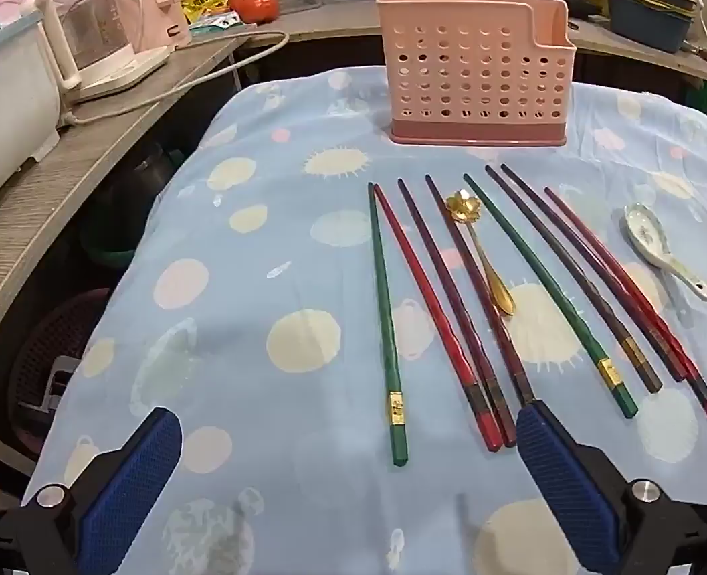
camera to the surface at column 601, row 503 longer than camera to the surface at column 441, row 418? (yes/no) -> no
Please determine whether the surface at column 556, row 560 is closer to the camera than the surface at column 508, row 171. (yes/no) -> yes
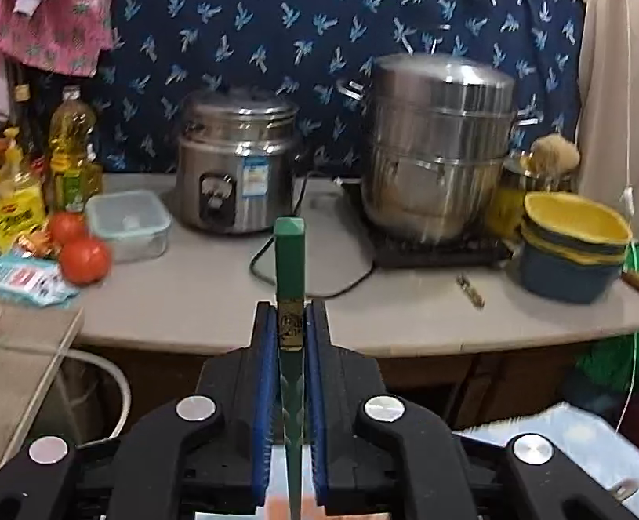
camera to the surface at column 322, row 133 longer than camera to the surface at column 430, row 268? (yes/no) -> yes
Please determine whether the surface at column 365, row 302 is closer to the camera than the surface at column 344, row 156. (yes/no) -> yes
